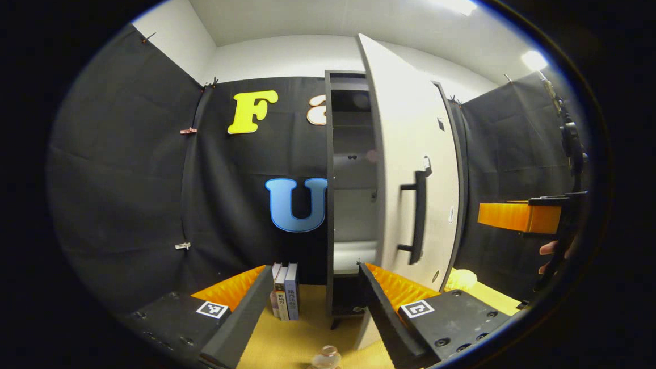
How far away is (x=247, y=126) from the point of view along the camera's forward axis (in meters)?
0.88

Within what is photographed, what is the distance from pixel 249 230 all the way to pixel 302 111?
779 mm

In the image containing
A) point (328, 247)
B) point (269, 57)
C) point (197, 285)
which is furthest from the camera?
point (269, 57)

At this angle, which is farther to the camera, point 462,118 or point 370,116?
point 462,118

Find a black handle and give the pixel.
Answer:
(419, 216)

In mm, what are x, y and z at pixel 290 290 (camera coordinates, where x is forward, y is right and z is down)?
(495, -117, 397)

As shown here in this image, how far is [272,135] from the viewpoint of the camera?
88.9 centimetres

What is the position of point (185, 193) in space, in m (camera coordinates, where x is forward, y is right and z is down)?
(0.763, -0.770, 0.064)

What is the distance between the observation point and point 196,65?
81.0 cm

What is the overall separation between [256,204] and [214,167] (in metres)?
0.33

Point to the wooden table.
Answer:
(293, 338)

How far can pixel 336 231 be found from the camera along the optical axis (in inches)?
28.27

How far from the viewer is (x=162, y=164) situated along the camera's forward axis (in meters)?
0.61

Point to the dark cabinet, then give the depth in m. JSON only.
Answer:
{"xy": [350, 172], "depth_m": 0.729}

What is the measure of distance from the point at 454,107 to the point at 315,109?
1070 mm

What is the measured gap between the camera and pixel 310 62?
38.81 inches

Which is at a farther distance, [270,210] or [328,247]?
[270,210]

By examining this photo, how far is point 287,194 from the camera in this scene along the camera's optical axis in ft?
2.85

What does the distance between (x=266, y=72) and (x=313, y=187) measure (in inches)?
37.02

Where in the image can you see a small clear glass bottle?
[326,357]

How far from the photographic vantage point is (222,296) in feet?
0.26
